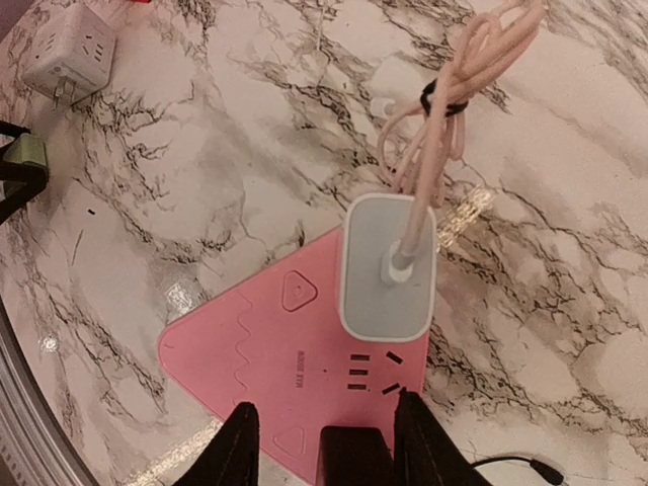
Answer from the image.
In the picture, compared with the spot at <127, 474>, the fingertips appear higher.
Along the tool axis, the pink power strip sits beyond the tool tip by 42 mm.
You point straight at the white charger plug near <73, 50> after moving 170 mm left and 129 mm up.
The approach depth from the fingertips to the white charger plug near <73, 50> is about 158 mm.
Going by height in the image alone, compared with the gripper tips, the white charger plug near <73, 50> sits higher.
